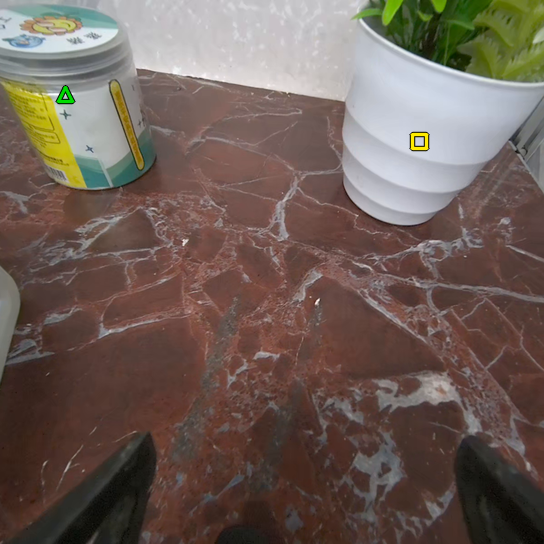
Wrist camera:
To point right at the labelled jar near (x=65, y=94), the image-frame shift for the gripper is up.
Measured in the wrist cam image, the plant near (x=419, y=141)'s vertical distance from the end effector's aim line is 7.2 cm up.
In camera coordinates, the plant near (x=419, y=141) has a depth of 19.0 cm.
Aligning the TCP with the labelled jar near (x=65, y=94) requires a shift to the left.
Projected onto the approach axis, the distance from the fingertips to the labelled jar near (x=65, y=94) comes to 14.5 cm.
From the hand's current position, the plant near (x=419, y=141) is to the right.
